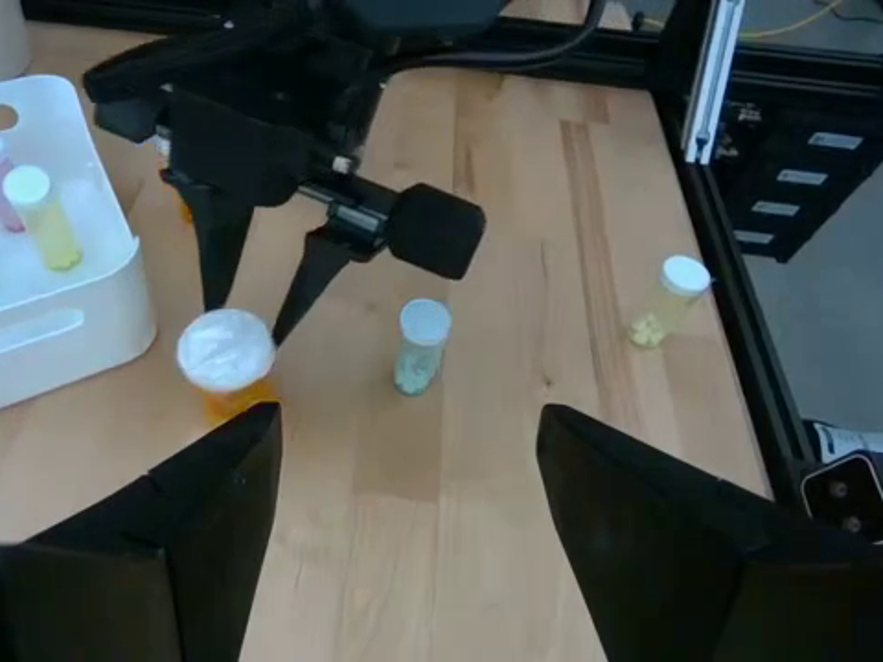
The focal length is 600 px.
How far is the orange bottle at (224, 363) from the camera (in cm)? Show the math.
True span: about 4.3 cm
Endpoints: (189, 378), (272, 343)
Apparent span = sqrt((272 - 189)^2 + (378 - 343)^2) = 90 px
Depth = focal length * true span / apparent span = 600 * 4.3 / 90 = 28.7 cm
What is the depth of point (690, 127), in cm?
51.4
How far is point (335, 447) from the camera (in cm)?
33.5
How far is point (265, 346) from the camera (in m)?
0.29
